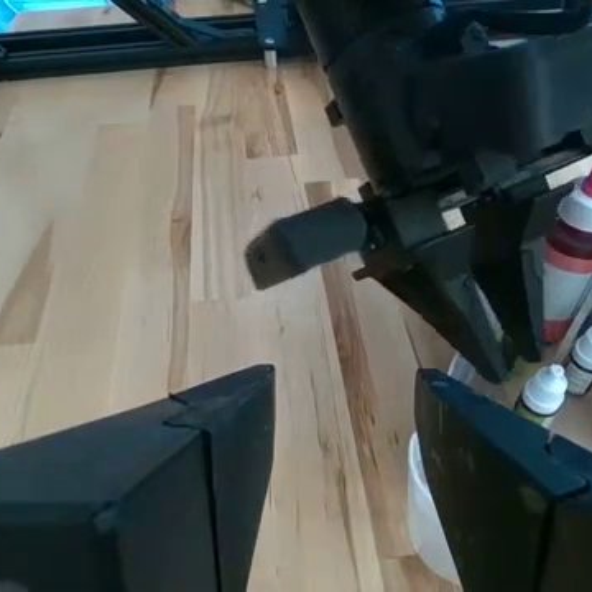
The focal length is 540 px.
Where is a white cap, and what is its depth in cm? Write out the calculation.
Pixel: (548, 385)
Edge pixels: (533, 375), (561, 403)
Size in pixels = √((561 - 533)² + (403 - 375)²) = 40 px
Real size ≈ 1.7 cm
Distance from the camera = focal length × real size / size in pixels = 540 × 1.7 / 40 = 22.9 cm
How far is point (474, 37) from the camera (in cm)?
17.5
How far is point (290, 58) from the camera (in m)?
0.56
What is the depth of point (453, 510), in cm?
8.6
